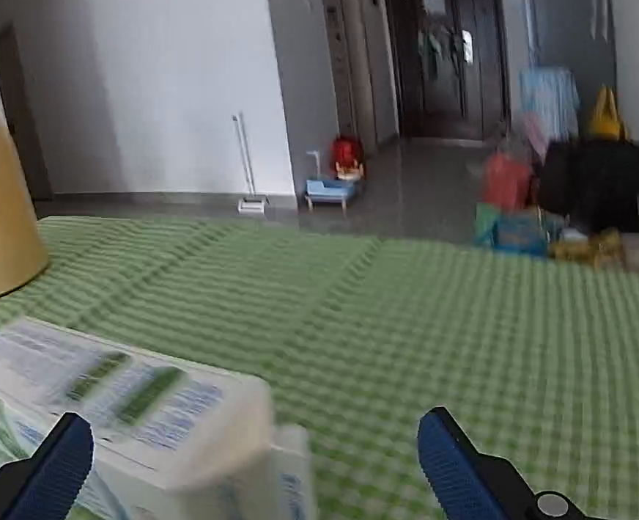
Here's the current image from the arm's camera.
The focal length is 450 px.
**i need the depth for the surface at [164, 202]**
roughly 128.8 inches

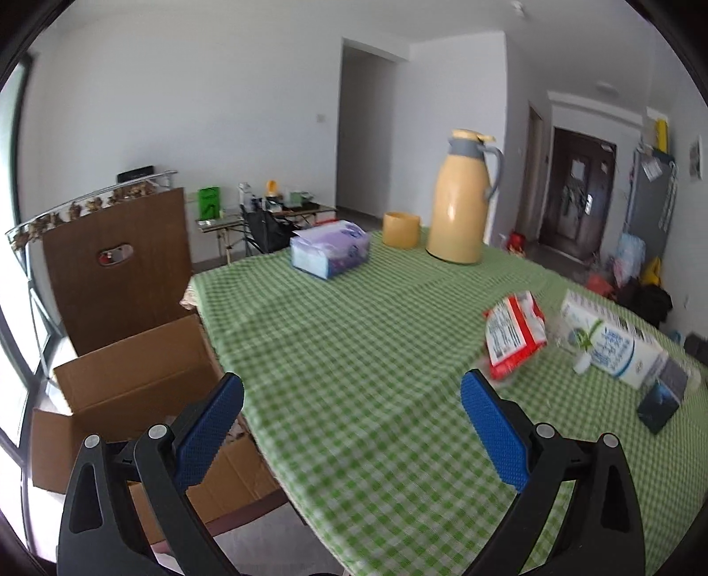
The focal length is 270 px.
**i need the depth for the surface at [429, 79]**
roughly 93.9 inches

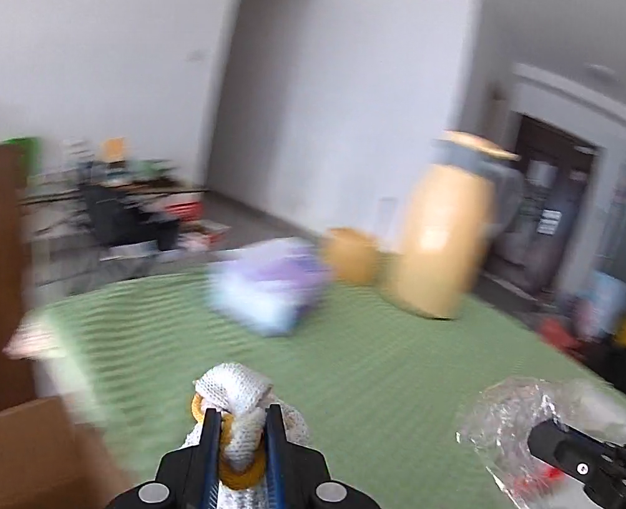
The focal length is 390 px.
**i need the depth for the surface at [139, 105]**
roughly 85.8 inches

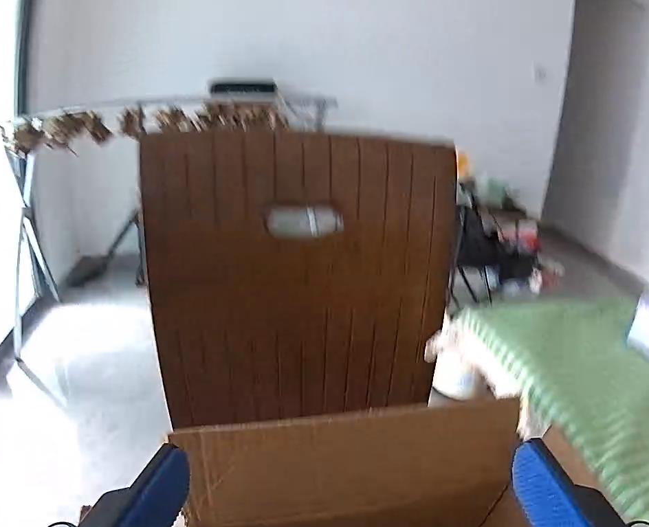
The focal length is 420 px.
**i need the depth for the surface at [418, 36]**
roughly 81.9 inches

